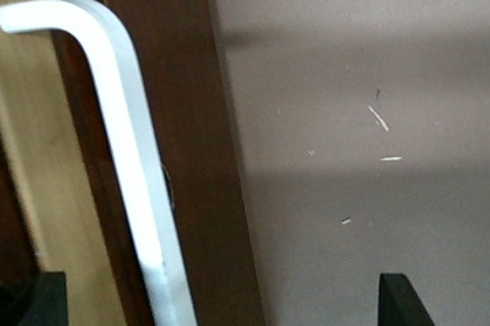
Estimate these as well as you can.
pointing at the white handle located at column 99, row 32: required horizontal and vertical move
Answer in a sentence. Move 3.2 cm to the left and 7.8 cm up.
